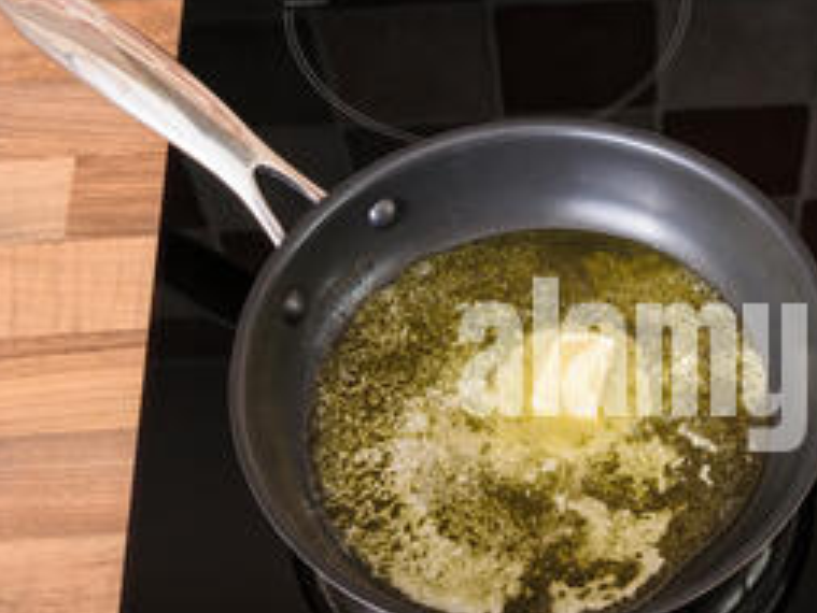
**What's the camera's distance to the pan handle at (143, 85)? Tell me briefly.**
80.5 cm or so.

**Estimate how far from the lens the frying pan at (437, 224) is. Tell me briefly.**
Roughly 83.9 cm from the viewpoint.

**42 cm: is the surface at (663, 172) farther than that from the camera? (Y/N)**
Y.

